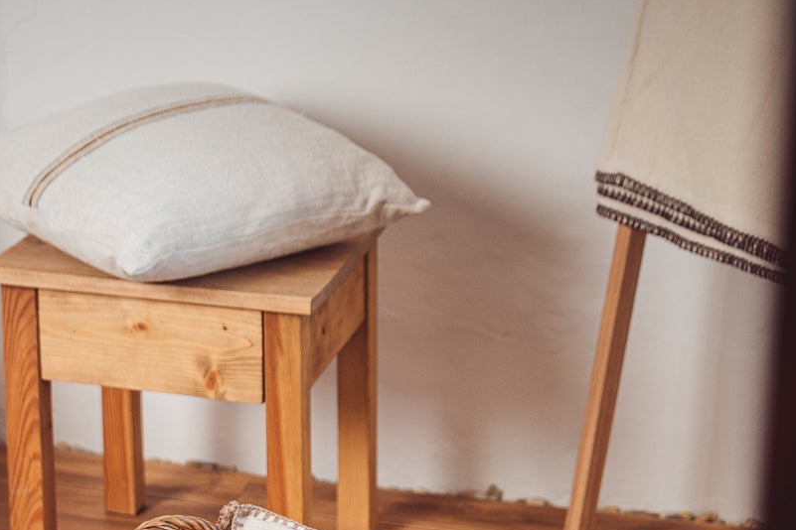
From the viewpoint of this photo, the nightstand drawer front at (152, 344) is 2.56 m away.
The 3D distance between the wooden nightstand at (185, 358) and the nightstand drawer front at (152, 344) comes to 0.04 m.
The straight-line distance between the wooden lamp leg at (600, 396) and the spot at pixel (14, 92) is 0.89 m.
